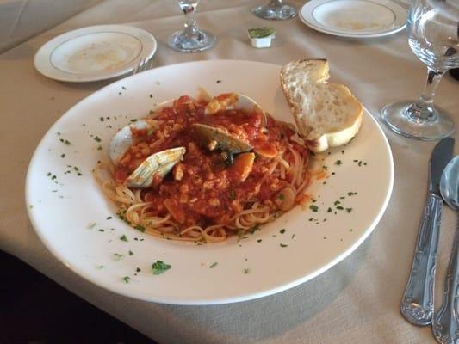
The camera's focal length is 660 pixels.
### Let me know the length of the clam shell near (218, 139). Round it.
6 cm.

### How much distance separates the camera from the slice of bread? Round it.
64 cm.

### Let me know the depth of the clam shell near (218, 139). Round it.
60 cm.

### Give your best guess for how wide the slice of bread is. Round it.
6 cm.

